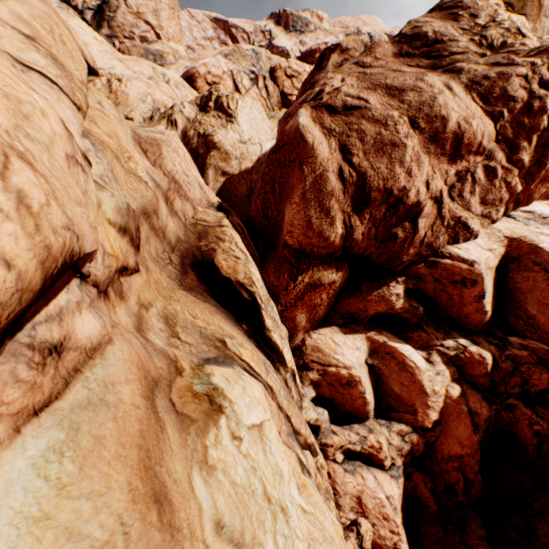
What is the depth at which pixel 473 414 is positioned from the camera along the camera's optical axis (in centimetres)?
1051

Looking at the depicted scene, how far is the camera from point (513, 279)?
11.2 m

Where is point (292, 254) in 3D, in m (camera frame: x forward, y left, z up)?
(11.93, -0.80, 0.88)

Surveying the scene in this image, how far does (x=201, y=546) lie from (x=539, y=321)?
13.2 meters

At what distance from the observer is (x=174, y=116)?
21391mm

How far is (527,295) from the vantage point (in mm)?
10945

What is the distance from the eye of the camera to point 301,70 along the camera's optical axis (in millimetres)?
45906

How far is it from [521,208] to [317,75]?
1311 centimetres

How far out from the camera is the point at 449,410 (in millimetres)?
10703

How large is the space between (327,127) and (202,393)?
1147 cm

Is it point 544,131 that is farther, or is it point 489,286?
point 544,131

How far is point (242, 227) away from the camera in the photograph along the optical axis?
14.1 m

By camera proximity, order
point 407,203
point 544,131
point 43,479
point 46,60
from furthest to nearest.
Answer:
point 544,131, point 407,203, point 46,60, point 43,479

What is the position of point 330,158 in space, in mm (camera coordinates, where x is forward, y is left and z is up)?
(11305, -2314, 4787)

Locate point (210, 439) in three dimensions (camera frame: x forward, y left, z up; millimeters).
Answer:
(4949, 1152, -2977)

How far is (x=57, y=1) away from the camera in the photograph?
67.2 meters

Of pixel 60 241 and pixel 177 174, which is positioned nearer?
pixel 60 241

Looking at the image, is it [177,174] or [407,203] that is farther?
[177,174]

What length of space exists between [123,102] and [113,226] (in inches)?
726

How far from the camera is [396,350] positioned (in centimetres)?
1161

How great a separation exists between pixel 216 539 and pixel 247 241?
36.0 feet

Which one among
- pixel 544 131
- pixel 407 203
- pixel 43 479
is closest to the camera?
pixel 43 479

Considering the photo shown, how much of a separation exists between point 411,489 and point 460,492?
1760 millimetres
